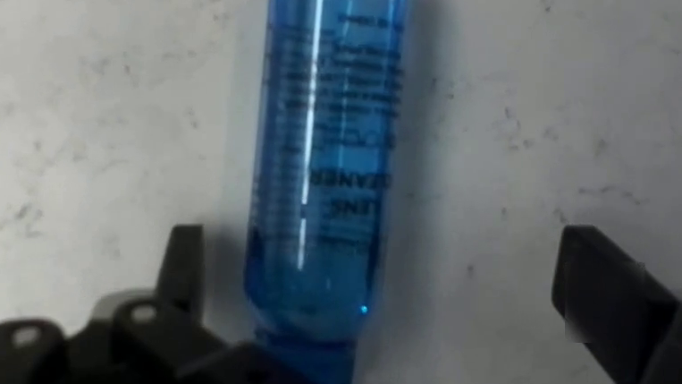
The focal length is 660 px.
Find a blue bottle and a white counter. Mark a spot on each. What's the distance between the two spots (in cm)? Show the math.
Blue bottle: at (329, 140), depth ~ 13.8 cm
White counter: at (616, 33), depth ~ 17.0 cm
Difference across the image ~ 8.3 cm
Depth difference = 17.0 - 13.8 = 3.2 cm
Straight-line distance = sqrt(difference across the image**2 + depth difference**2) = sqrt(8.3**2 + 3.2**2) = 8.9 cm
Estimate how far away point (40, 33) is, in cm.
15.7
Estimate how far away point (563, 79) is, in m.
0.170
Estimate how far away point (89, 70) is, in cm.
15.8
